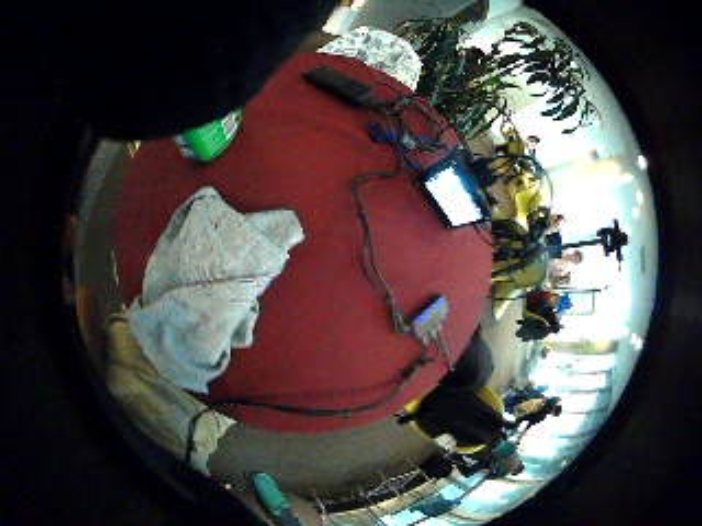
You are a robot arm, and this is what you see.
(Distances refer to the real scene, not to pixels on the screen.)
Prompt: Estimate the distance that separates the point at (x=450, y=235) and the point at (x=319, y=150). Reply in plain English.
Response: I get 302 mm.

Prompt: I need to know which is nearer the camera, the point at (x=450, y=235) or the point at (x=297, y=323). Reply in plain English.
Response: Looks like the point at (x=297, y=323).

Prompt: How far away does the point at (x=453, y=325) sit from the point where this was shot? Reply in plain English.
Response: Approximately 303 mm.

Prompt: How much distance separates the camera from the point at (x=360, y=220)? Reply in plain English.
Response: The point at (x=360, y=220) sits about 242 mm away.

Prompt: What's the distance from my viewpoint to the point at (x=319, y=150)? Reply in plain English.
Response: I'd say 227 mm.

